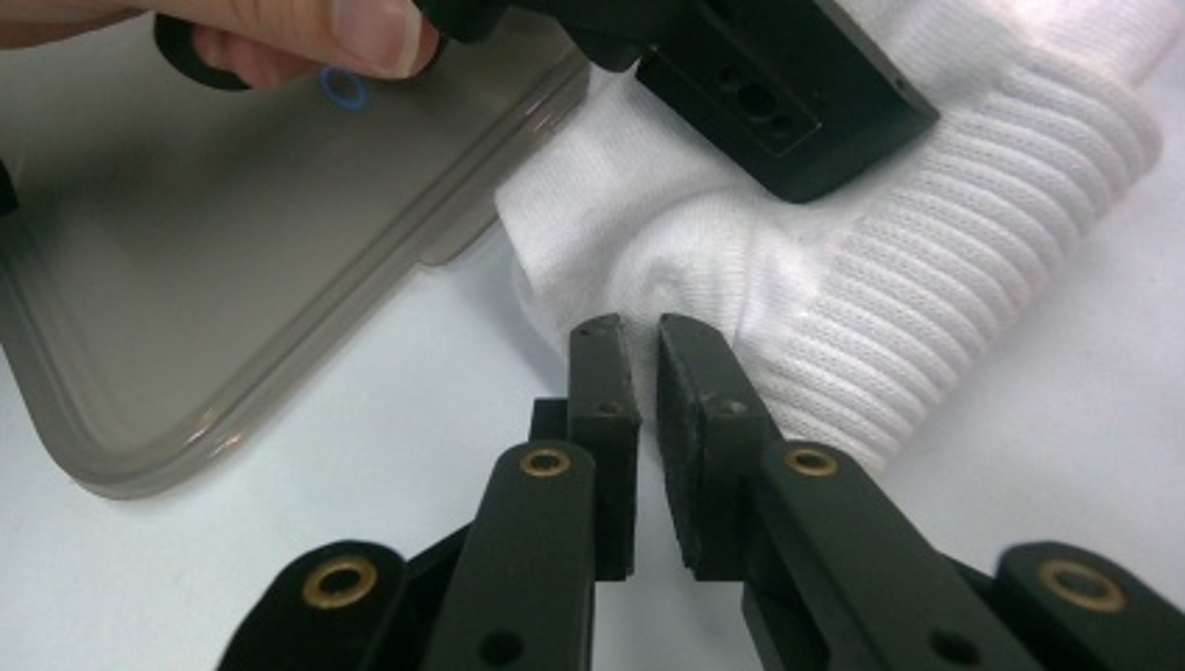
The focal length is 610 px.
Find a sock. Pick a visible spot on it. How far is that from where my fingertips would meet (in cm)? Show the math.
Where the fingertips would meet: at (638, 381), depth ≈ 11.2 cm
Sock: at (864, 322), depth ≈ 8.2 cm
Ahead = object depth − fingertip depth = 8.2 − 11.2 = -3.0 cm
Right of the fingertips ≈ 2.8 cm
Down from the fingertips ≈ -1.0 cm
Straight-line distance = √(ahead² + right² + down²) = √((-3.0)² + 2.8² + (-1.0)²) = 4.2 cm
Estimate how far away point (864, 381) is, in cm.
8.1
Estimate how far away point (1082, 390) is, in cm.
10.0
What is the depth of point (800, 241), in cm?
8.9
